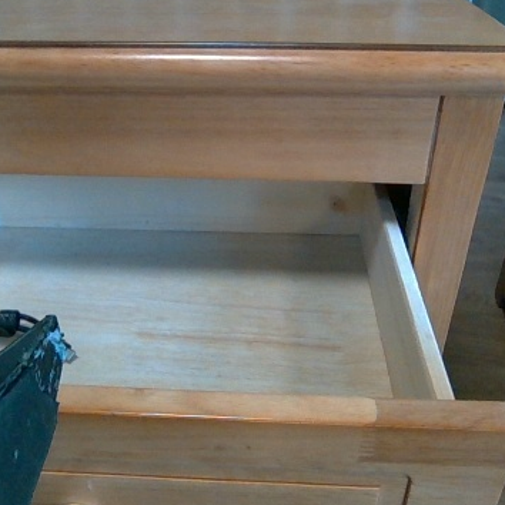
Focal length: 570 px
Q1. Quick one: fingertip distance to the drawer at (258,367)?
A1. Approximately 287 mm.

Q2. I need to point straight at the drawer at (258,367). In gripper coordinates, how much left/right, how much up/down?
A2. Right by 4 mm; down by 211 mm.

